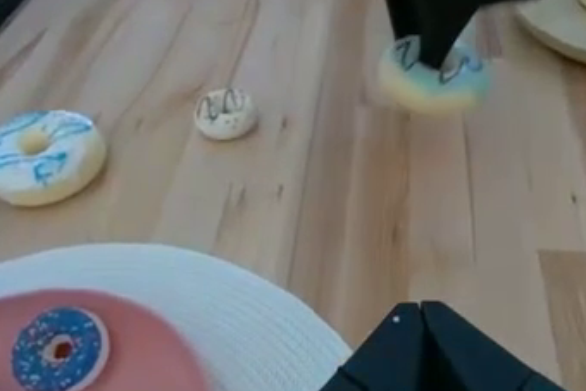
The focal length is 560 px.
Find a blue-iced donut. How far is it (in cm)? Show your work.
Location: (61, 347)
Opposite edges: (12, 353), (107, 353)
Size in the image = 107 - 12 = 95 px
Real size ≈ 4.9 cm
Distance = focal length · real size / size in the image = 560 · 4.9 / 95 = 28.9 cm
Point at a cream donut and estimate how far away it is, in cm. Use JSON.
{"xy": [45, 152], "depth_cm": 38.5}
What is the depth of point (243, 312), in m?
0.34
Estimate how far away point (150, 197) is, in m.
0.40
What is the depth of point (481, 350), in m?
0.08
